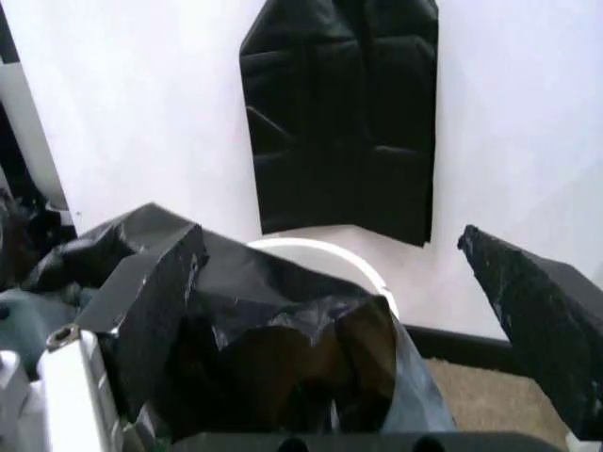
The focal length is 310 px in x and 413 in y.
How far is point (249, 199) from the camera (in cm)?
62.9
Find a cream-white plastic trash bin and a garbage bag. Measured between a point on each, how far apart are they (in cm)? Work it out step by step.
Cream-white plastic trash bin: at (325, 258), depth ~ 38.9 cm
Garbage bag: at (337, 72), depth ~ 46.4 cm
Difference across the image ~ 20.8 cm
Depth difference = 46.4 - 38.9 = 7.5 cm
Straight-line distance = sqrt(difference across the image**2 + depth difference**2) = sqrt(20.8**2 + 7.5**2) = 22.1 cm
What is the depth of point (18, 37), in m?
0.694
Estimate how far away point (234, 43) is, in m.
0.537
